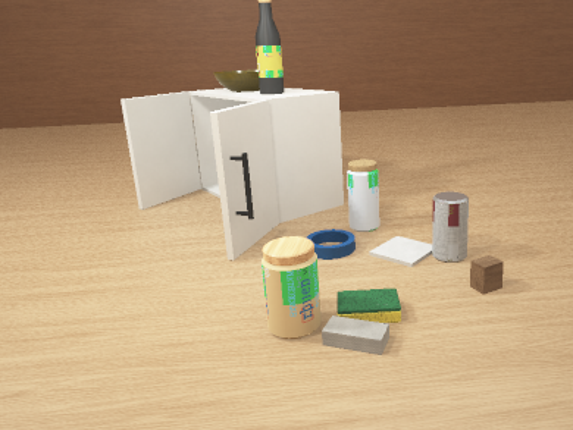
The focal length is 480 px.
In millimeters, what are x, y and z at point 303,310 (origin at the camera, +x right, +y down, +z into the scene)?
(26, 132, 680)

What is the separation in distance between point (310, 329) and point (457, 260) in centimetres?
33.8

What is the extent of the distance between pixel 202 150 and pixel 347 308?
0.892m

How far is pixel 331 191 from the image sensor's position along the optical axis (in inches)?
48.11

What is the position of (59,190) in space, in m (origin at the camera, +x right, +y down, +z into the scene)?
(-0.698, -0.082, 1.626)

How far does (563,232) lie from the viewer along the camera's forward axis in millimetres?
952

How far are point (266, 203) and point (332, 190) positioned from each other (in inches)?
8.49

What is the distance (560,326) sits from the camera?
0.648m

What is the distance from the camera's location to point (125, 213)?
133.4 centimetres

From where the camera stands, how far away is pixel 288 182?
1147 mm

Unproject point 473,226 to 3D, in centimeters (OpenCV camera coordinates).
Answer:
(41.8, 2.7, 102.9)

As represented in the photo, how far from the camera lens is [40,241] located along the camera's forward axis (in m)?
1.184

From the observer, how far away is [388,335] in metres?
0.666

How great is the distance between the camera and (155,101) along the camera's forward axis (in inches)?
52.12

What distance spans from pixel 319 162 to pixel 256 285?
423mm

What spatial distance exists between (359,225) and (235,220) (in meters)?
0.270

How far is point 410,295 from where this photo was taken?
30.54 inches
